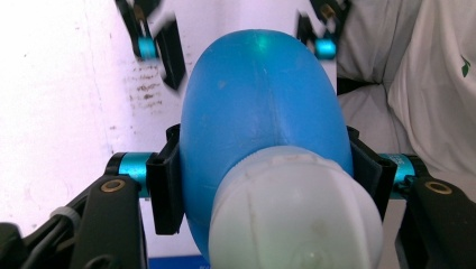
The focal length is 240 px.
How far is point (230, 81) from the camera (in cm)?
8.5
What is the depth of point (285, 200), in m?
0.054
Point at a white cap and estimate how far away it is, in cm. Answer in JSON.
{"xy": [296, 216], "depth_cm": 5.2}
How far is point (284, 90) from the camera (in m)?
0.083
